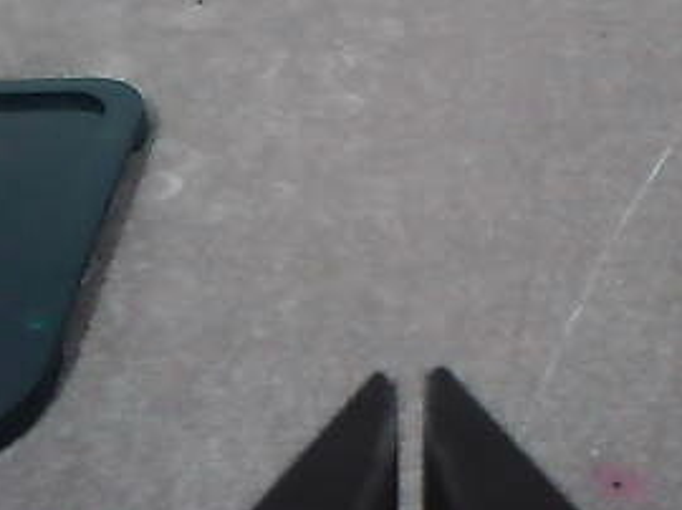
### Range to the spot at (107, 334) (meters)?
0.306 meters from the camera.

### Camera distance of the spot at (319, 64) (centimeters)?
41.1 centimeters from the camera.

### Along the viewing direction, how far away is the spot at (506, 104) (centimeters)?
38.2 centimeters, roughly.

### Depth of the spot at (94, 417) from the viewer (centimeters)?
Roughly 28.4 centimeters from the viewpoint.

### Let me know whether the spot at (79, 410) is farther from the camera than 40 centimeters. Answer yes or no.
no

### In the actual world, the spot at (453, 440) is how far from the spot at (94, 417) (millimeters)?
I'd say 193 millimeters.

